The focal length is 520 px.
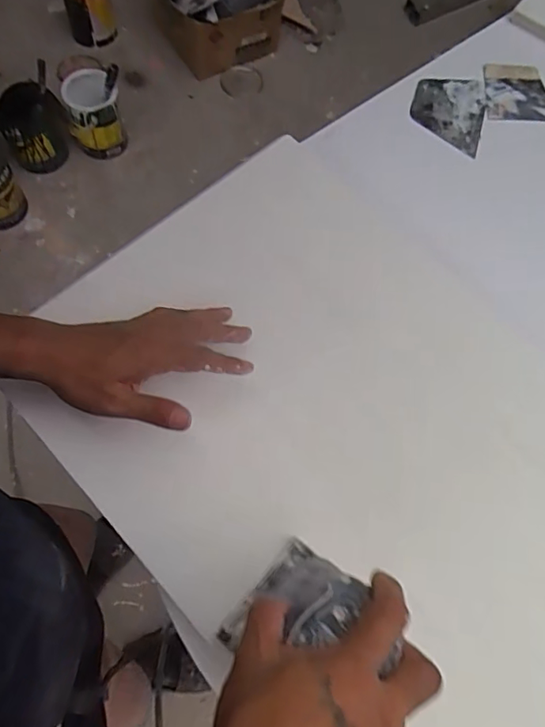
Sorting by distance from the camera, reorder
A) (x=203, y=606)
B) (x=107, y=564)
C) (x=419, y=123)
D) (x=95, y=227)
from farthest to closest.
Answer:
(x=95, y=227) → (x=107, y=564) → (x=419, y=123) → (x=203, y=606)

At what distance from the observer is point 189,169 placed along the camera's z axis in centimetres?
163.3

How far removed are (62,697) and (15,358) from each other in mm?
265

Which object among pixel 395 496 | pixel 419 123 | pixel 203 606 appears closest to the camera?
pixel 203 606

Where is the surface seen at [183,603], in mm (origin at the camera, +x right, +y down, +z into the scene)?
(-73, 197, 426)

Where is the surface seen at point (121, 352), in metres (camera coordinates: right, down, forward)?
(-0.121, -0.008, 0.411)

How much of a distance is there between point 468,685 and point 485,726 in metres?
0.031

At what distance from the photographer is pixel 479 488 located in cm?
49.4

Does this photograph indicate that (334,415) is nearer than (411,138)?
Yes

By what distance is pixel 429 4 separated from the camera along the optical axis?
2065 millimetres

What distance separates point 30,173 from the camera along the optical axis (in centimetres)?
154.0

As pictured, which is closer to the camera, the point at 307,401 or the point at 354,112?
the point at 307,401

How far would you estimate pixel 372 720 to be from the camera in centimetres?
27.7

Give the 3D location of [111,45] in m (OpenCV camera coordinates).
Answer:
(-0.535, -1.057, 1.695)

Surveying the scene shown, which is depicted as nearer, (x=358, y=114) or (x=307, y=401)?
(x=307, y=401)

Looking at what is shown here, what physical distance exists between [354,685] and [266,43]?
6.581ft

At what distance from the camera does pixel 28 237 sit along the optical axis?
60.28 inches

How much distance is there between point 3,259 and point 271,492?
136.7 centimetres

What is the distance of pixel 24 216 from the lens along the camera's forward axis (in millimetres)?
1525

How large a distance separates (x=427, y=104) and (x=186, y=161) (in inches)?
43.09

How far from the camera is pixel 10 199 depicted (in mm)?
1476

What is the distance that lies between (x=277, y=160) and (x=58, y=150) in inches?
50.25

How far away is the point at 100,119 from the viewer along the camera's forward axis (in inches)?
58.51
